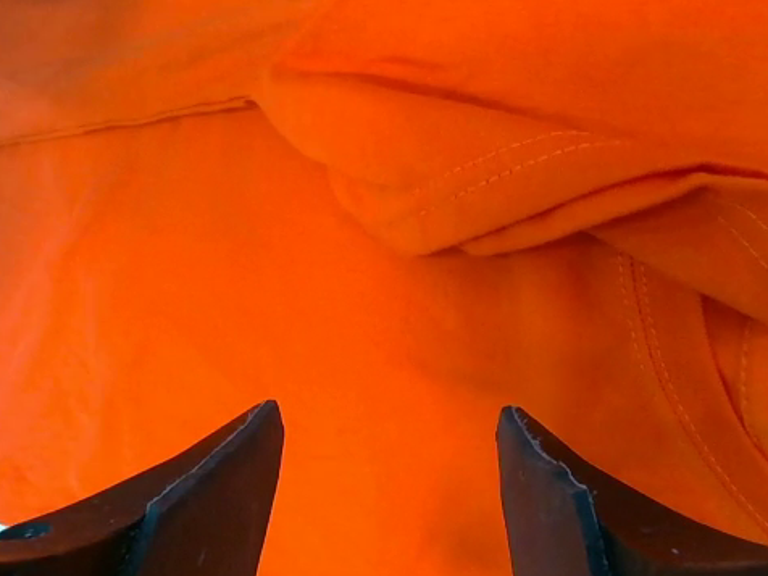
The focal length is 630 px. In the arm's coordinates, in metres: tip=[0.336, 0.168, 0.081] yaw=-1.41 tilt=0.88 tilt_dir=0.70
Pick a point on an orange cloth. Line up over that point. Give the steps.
Orange cloth: at (394, 196)
Spot straight below the gripper: (495, 379)
Error right in the image: about -0.027 m
Error up in the image: about 0.056 m
Image right, in the arm's axes = (cos(yaw), sin(yaw)) = (cos(-1.41), sin(-1.41)) = (0.160, -0.987)
Image up, in the arm's axes = (-sin(yaw), cos(yaw)) = (0.987, 0.160)
Move = error right * image right + error up * image up = -0.027 * (0.160, -0.987) + 0.056 * (0.987, 0.160) = (0.051, 0.036) m
Goal = tip + move = (0.336, 0.168) + (0.051, 0.036) = (0.387, 0.204) m
Length of the move = sqrt(0.051^2 + 0.036^2) = 0.062 m
Lined up before moving (within 0.02 m)? 0.062 >= 0.02, so no
